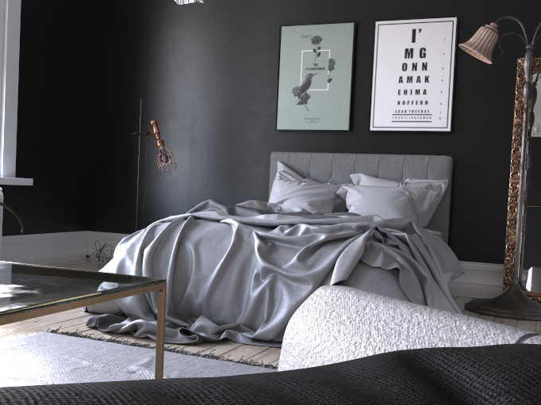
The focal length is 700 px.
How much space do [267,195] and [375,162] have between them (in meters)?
1.22

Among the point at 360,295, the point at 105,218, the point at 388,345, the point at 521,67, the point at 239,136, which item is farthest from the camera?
the point at 105,218

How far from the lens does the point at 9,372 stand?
3.23 metres

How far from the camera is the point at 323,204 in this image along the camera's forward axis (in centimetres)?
646

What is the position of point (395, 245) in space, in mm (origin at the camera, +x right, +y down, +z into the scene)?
(763, 263, 4332)

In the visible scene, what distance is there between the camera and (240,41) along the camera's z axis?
7454 mm

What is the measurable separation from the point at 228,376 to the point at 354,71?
22.3 ft

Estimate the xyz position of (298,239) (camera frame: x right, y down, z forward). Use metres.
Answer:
(0.17, 0.23, 4.37)

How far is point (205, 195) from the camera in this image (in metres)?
7.61

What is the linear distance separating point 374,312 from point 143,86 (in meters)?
7.40

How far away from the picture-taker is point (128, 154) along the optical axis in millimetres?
7966

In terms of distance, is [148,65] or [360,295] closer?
[360,295]

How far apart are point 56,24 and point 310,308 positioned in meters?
7.29

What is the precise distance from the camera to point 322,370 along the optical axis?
429 millimetres

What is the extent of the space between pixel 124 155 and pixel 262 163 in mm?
1695

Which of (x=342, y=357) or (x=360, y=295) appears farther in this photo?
(x=360, y=295)

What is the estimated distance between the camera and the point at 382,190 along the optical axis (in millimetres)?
6250

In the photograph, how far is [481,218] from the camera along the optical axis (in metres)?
6.57

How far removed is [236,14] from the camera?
747cm

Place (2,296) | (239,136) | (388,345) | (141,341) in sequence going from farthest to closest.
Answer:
(239,136) > (141,341) > (2,296) > (388,345)

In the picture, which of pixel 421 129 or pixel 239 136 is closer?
pixel 421 129

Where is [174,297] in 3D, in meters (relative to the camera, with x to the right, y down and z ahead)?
(-0.62, 0.61, 4.46)

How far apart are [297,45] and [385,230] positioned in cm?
334
